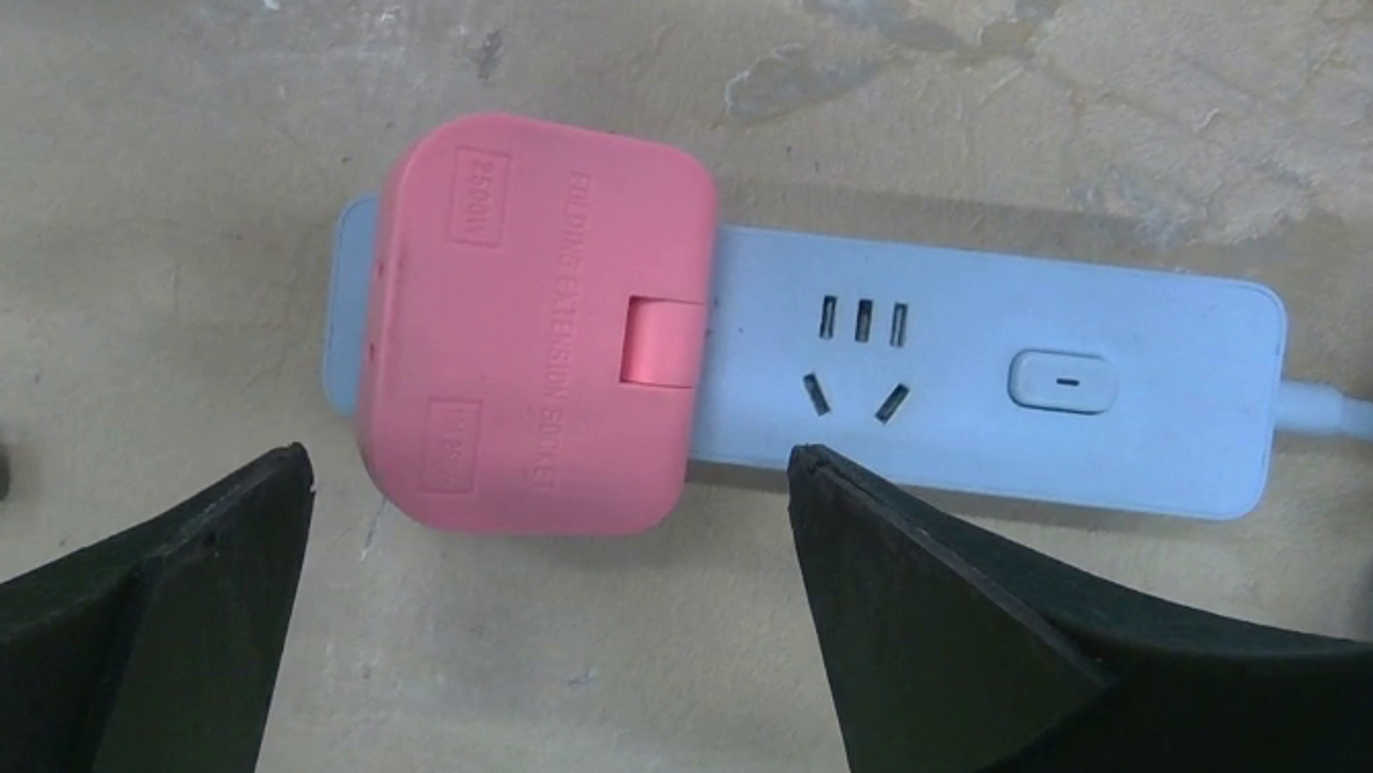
Question: In the picture, would the blue power strip be moved right or left to get to the pink plug?
Answer: Left.

Question: Is the pink plug too wide for a 3 centimetres grip?
Answer: Yes.

